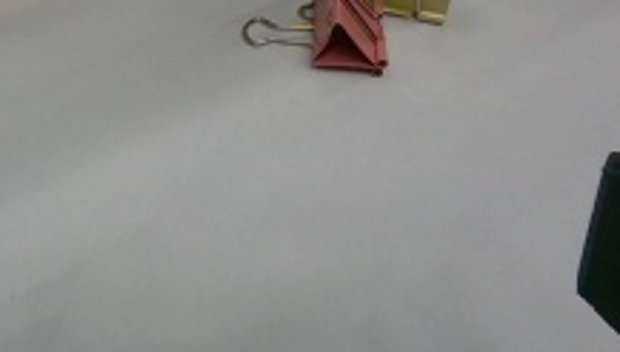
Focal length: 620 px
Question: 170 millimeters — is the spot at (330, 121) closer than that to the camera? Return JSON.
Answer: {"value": false}

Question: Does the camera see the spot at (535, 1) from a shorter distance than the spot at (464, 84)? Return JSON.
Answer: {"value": false}

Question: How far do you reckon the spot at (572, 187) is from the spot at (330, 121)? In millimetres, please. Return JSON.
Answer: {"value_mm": 79}

